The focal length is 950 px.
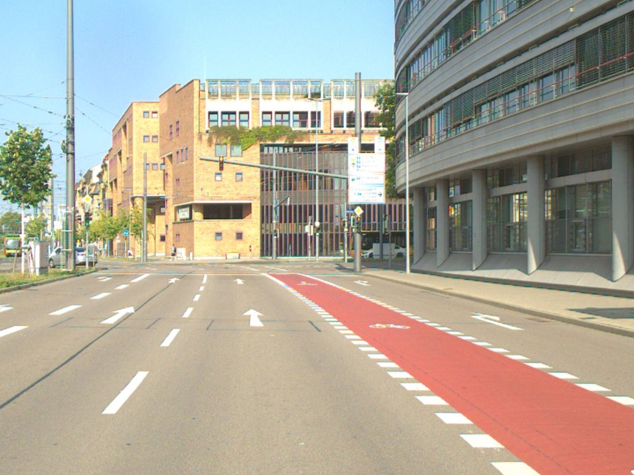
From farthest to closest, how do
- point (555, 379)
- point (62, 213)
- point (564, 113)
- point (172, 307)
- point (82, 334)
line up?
point (62, 213)
point (564, 113)
point (172, 307)
point (82, 334)
point (555, 379)

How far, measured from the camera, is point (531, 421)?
332 inches

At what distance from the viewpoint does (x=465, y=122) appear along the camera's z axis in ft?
128

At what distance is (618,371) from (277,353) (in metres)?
4.59

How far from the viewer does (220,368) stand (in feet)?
38.8

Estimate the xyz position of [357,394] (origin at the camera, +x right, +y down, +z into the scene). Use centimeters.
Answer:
(42, 156, 996)

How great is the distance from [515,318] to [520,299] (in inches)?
193

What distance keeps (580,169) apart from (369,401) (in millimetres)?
23679

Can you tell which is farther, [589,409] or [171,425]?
[589,409]

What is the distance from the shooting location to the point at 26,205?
36931mm

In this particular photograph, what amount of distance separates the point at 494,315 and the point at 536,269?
11.2 meters

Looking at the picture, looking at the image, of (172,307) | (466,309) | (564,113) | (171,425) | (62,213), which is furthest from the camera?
(62,213)

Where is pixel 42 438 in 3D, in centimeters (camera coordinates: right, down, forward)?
(-214, 149, 733)

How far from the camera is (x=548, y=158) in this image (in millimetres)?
33691

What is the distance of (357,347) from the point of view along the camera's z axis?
14672 mm

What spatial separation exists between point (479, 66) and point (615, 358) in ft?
81.1

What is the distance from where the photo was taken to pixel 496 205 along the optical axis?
129ft

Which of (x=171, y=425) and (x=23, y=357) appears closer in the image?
(x=171, y=425)

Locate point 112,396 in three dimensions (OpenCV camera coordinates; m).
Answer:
(-2.05, 1.52, 9.46)

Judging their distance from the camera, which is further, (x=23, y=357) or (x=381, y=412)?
(x=23, y=357)

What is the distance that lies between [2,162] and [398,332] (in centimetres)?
2376

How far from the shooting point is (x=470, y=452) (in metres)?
7.15

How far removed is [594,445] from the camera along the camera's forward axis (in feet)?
24.4
